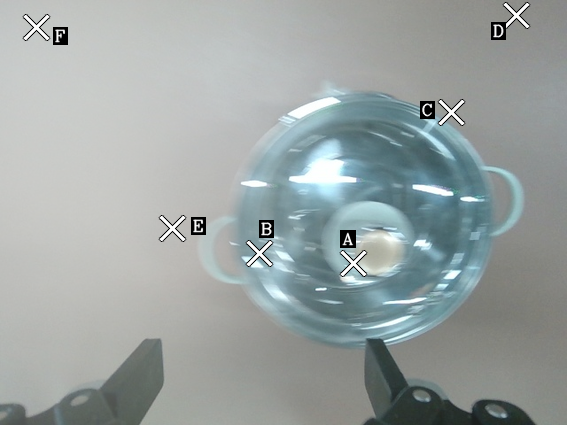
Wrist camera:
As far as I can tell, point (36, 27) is 0.412 m from the camera.
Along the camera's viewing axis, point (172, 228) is 0.462 m out.
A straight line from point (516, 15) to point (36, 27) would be 0.567 m long.
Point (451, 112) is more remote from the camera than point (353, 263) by 0.123 m.
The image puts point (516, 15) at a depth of 0.393 m.
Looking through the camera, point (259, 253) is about 0.345 m away.
